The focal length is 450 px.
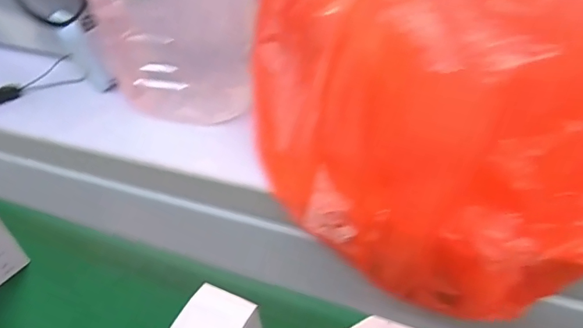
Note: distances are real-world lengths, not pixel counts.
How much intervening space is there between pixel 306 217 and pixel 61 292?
730mm

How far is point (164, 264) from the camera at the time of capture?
2.407 feet

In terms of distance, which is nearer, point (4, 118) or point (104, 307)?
point (4, 118)

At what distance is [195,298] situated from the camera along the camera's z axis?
0.488 meters

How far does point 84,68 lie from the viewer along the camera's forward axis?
24.4 cm

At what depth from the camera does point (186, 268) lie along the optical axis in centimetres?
73.8

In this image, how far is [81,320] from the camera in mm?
721

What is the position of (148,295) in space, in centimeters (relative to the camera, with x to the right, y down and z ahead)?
(-24.0, 22.0, 72.3)

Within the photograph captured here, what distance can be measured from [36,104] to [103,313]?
0.582 m

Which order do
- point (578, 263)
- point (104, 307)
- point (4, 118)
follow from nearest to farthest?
point (578, 263) → point (4, 118) → point (104, 307)

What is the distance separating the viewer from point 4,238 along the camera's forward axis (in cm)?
70.1

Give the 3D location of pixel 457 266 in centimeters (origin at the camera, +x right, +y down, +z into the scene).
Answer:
(4.9, 3.1, 13.7)

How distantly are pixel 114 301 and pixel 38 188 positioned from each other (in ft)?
0.733

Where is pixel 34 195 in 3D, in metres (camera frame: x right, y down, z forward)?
(-0.414, 0.051, 0.694)

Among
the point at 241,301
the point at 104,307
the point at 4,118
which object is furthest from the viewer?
the point at 104,307

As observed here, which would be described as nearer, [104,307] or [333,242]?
[333,242]

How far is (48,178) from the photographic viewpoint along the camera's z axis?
0.690 m

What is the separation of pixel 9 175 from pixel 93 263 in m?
0.195

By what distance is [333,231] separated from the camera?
0.502 ft

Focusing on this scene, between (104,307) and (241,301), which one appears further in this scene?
(104,307)

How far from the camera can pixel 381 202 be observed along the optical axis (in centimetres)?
13.9

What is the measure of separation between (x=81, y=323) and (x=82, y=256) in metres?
0.113

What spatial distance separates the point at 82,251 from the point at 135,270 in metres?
0.099
